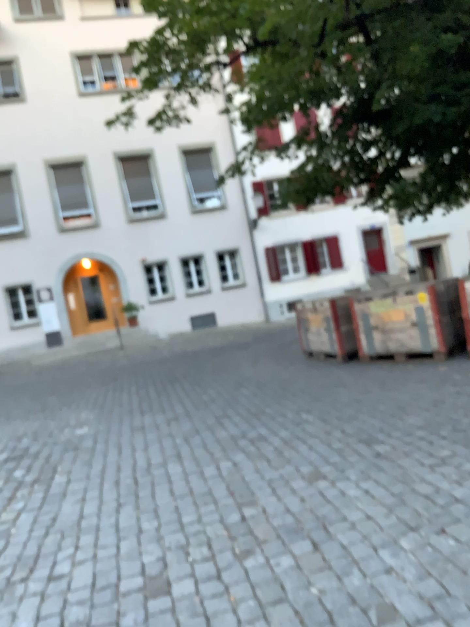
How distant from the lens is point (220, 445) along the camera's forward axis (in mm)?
4527

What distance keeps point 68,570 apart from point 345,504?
1.54 meters

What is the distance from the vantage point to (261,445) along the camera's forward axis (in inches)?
171

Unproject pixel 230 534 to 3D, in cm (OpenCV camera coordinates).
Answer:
(-2, 123, 288)

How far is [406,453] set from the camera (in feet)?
12.0

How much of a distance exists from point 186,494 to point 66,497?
0.96 m

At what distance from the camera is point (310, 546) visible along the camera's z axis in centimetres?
262

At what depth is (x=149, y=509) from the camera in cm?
338

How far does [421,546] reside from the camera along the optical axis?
247cm

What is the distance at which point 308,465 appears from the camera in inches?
147

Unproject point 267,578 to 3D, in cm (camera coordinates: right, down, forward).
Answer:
(15, 123, 241)

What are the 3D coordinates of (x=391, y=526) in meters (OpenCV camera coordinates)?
(0.80, 1.11, 2.69)

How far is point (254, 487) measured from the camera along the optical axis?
137 inches

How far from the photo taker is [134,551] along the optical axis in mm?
2861
